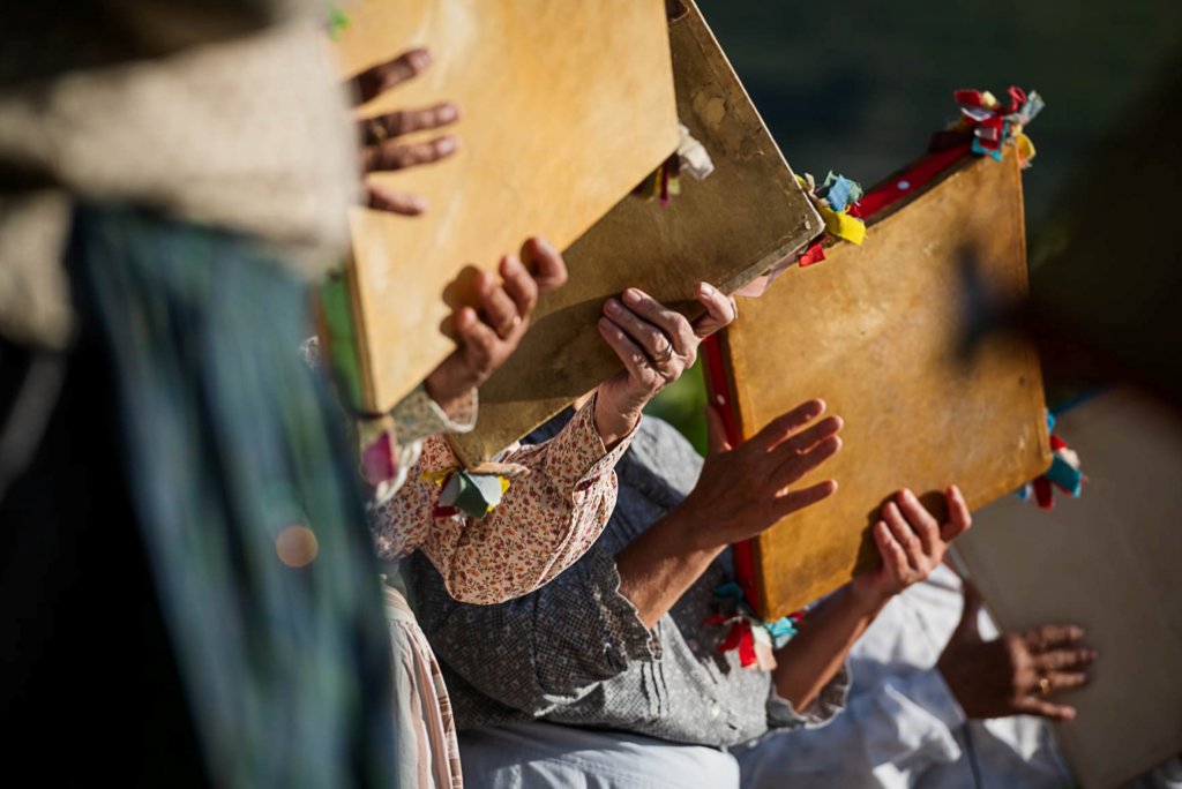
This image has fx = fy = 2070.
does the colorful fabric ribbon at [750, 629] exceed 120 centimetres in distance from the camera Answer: Yes.
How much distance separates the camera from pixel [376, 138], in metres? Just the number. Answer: 1.380
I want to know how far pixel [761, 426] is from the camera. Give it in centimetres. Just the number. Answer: 201.3
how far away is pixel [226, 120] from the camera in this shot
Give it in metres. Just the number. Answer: 1.250
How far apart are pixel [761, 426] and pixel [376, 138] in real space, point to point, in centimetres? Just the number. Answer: 73.1
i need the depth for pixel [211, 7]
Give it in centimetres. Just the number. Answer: 122.6
